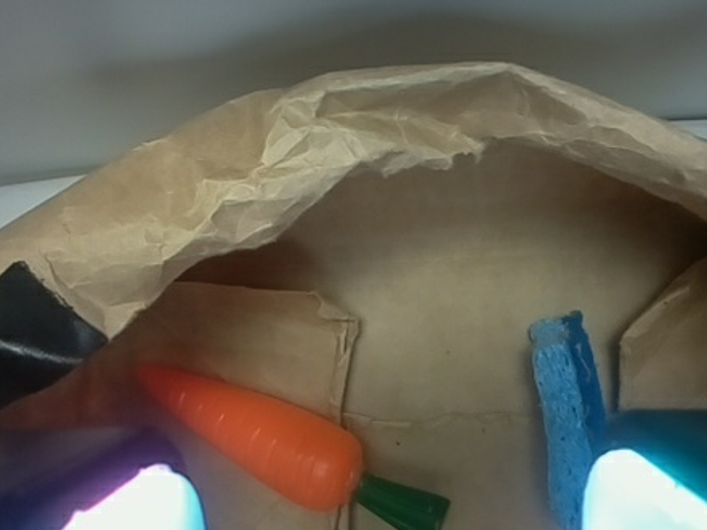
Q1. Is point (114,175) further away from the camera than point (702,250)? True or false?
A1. false

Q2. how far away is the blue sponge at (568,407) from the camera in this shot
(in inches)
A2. 6.8

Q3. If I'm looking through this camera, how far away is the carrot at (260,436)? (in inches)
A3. 7.2

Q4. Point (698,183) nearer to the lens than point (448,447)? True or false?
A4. true

